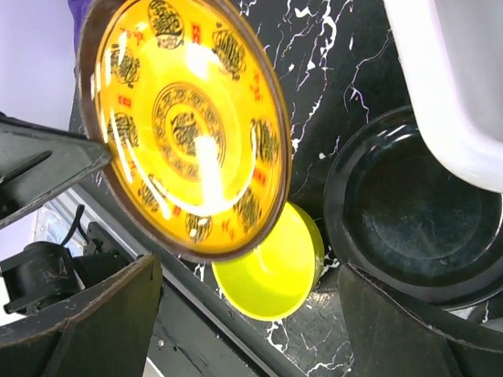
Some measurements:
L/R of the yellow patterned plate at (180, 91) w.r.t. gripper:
Left.
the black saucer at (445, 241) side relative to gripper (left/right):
Right.
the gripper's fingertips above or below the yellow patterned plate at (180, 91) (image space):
Below.
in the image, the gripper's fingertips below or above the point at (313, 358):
Above.
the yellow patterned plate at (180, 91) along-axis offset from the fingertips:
9.3 cm.
